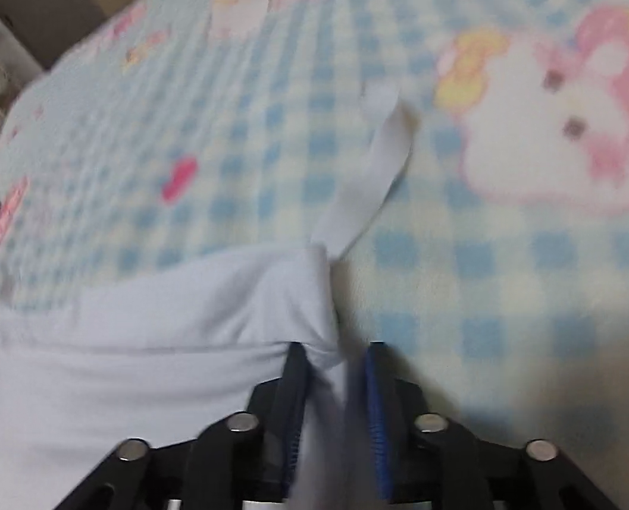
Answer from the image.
From the camera, how far is the spot at <84, 106>? Reply in plain English.
Approximately 43.7 cm.
What's the camera depth reading for the spot at <166, 475>? Reply in plain English.
Roughly 6.3 cm.
How much more depth does the spot at <106, 206> have than the spot at <454, 246>? Reply in plain English.
Around 11.2 cm deeper.
What depth would a depth sensor at the camera report for the spot at <134, 423>? Reply in plain English.
The spot at <134, 423> sits about 12.7 cm away.
Please estimate how far the spot at <163, 326> lies from the spot at <454, 246>. Reply in plain English.
About 11.9 cm, straight-line.
Tell me if the spot at <163, 326> is nearer to the camera than 22 cm.
Yes
From the camera's point of view, is the spot at <309, 227> more than 20 cm away?
No
The spot at <134, 423> to the spot at <166, 475>, how far? Reply in plain English.
Approximately 8.1 cm.
